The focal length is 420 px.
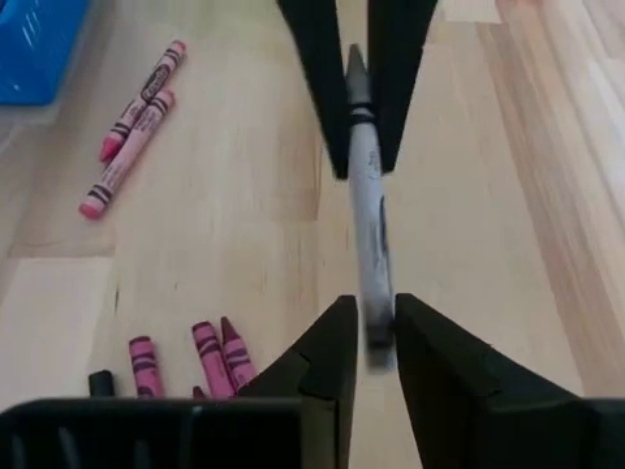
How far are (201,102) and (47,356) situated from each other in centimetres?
14.8

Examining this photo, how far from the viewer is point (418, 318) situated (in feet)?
0.284

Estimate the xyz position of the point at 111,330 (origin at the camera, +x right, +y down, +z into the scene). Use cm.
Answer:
(-8.3, 4.0, 18.0)

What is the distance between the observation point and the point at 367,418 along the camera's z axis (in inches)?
6.43

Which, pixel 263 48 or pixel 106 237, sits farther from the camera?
pixel 263 48

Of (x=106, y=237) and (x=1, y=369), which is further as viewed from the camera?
(x=106, y=237)

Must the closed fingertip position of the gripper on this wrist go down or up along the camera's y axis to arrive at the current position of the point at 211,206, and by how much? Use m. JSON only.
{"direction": "up", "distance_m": 0.033}

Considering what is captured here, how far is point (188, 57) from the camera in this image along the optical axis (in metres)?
0.261

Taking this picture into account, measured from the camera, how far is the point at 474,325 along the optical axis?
18.3 centimetres

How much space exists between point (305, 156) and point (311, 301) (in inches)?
3.20

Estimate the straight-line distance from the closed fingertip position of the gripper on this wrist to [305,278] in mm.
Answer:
87

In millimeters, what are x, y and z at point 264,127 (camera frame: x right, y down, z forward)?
(-26, -59, 236)

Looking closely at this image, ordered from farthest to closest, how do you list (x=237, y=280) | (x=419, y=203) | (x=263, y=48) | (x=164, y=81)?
(x=263, y=48) → (x=164, y=81) → (x=419, y=203) → (x=237, y=280)

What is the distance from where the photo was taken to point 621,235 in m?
0.207

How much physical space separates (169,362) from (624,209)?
0.780ft

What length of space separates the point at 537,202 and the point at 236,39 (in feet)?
0.674

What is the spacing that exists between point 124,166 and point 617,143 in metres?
0.275

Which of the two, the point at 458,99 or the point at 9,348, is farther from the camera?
the point at 458,99

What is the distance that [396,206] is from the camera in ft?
0.697

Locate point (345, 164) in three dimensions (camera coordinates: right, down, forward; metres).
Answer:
(0.010, -0.020, 0.120)

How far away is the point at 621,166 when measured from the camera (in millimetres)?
229

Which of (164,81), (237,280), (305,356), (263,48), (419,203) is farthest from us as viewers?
(263,48)

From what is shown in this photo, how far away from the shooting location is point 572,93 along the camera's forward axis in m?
0.257

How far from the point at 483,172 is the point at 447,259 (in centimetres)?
6.0

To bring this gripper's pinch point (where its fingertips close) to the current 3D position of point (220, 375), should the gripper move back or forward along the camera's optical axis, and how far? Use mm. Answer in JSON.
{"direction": "forward", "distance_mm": 57}

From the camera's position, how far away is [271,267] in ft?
0.638

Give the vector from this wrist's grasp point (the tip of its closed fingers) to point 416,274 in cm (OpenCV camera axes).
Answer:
(3.1, -0.1, 8.6)
